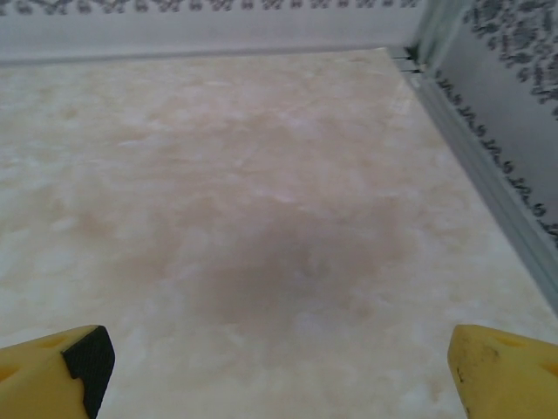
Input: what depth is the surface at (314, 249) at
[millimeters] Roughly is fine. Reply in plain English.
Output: Looks like 270mm.
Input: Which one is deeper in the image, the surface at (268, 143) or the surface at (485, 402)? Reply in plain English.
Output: The surface at (268, 143) is further away.
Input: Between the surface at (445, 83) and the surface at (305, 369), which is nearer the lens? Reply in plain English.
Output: The surface at (305, 369) is closest.
